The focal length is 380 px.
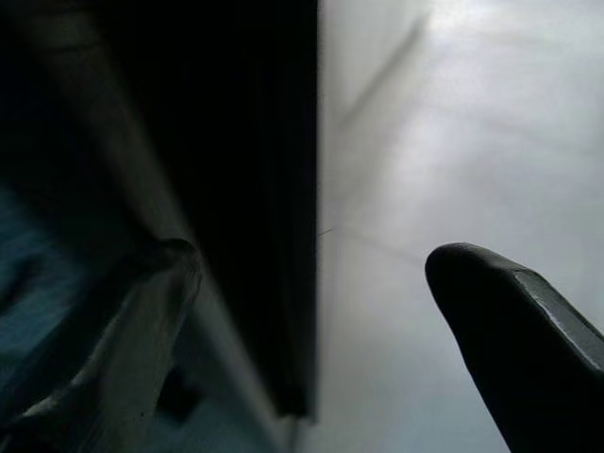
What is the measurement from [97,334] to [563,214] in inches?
40.57

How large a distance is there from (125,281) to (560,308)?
0.078 metres

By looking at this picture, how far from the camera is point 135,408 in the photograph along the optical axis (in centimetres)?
6.6

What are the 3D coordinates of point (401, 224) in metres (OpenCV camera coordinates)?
(0.225, 0.004, 0.863)

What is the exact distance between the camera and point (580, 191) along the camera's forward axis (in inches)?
35.44

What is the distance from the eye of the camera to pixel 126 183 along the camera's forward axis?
8.6 cm

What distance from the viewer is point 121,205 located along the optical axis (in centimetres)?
9.0

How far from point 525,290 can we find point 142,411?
0.238 feet

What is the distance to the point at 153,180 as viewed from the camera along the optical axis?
9.0cm

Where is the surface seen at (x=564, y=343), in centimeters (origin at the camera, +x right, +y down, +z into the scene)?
(4.2, 1.9, 6.1)

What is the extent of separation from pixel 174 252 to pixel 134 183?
19 millimetres

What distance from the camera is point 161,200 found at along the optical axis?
0.096 m

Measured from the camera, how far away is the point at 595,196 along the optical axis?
88.9cm

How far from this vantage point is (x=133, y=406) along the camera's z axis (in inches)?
2.59

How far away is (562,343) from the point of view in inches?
2.39

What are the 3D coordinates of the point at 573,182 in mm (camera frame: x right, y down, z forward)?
(650, -95, 912)

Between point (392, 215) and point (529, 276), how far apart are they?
81.6 cm

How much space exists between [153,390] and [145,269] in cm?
2.3
